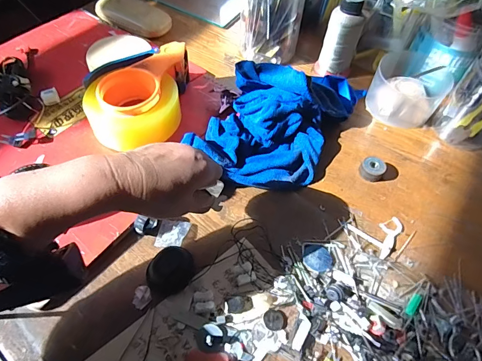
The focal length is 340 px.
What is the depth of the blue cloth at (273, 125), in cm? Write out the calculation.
Edge pixels: (300, 70), (232, 184)
True span ≈ 17.6 cm
Span in pixels = √((300 - 232)² + (184 - 70)²) = 133 px
Distance from the camera = focal length × true span / span in pixels = 340 × 17.6 / 133 = 45.0 cm
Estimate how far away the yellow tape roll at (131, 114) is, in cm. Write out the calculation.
Edge pixels: (83, 109), (181, 109)
True span ≈ 12.9 cm
Span in pixels = 181 - 83 = 98 px
Distance from the camera = focal length × true span / span in pixels = 340 × 12.9 / 98 = 44.8 cm
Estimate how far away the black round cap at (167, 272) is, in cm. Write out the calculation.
Edge pixels: (168, 246), (168, 297)
True span ≈ 5.2 cm
Span in pixels = 297 - 246 = 51 px
Distance from the camera = focal length × true span / span in pixels = 340 × 5.2 / 51 = 34.7 cm
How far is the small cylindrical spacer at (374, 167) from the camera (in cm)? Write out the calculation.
Edge pixels: (359, 169), (387, 169)
True span ≈ 3.6 cm
Span in pixels = 387 - 359 = 28 px
Distance from the camera = focal length × true span / span in pixels = 340 × 3.6 / 28 = 43.7 cm
